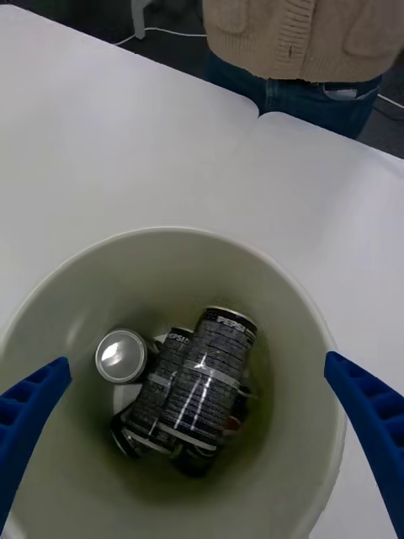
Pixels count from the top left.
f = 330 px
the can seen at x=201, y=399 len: 4.2 inches
